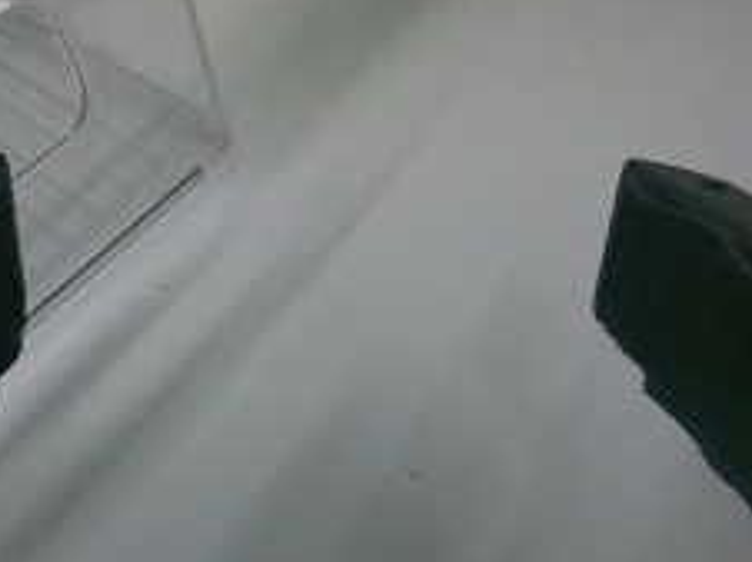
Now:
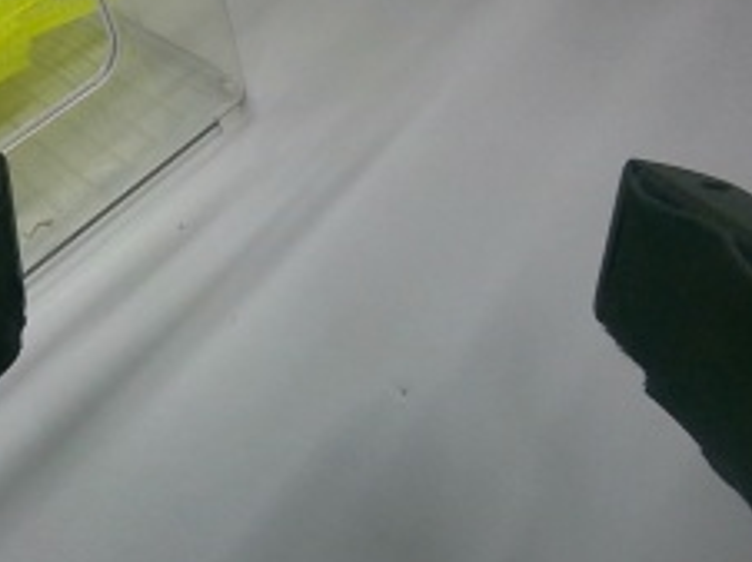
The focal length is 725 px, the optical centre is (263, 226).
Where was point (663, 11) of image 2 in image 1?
[665, 43]
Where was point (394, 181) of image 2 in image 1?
[392, 230]
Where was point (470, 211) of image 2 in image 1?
[476, 264]
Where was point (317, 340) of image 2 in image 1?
[317, 414]
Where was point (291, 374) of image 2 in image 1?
[289, 452]
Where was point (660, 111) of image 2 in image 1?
[670, 151]
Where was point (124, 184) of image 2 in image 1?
[101, 236]
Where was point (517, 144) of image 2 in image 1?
[521, 189]
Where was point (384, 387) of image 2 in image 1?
[392, 467]
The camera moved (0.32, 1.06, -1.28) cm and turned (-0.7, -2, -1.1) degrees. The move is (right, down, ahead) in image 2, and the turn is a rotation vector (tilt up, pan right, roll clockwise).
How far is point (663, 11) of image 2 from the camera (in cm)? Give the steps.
In image 1: (665, 43)
Lens distortion: small
Corrected for the turn = (665, 43) rotated by (0.7, 2, 1.1) degrees = (704, 38)
Disparity in x = 704 - 663 = 41 px
Pixels from centre = 704 - 263 = 441 px
Depth = (focal length · move right - pixels from centre · move ahead) / disparity = (725 · 0.32 - 441 · (-1.28)) / 41 = (232 - (-564.48)) / 41 = 796.48 / 41 = 19.4 cm
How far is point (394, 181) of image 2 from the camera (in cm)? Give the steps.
In image 1: (392, 230)
Lens distortion: small
Corrected for the turn = (392, 230) rotated by (0.7, 2, 1.1) degrees = (418, 224)
Disparity in y = 224 - 181 = 43 px
Pixels from centre = 224 - 226 = -2 px
Depth = (focal length · move down - pixels from centre · move ahead) / disparity = (725 · 1.06 - (-2) · (-1.28)) / 43 = (768.5 - 2.56) / 43 = 765.94 / 43 = 17.8 cm
